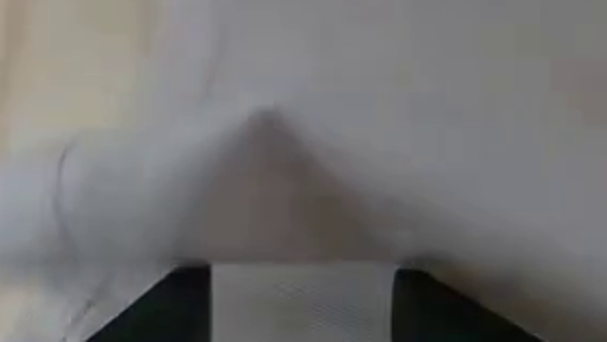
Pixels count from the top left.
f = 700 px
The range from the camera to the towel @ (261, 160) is 12 cm.
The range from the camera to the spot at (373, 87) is 12 cm.
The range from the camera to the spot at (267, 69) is 13 cm.
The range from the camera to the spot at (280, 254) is 12 cm.
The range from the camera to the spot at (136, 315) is 8 cm.
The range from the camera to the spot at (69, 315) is 13 cm.
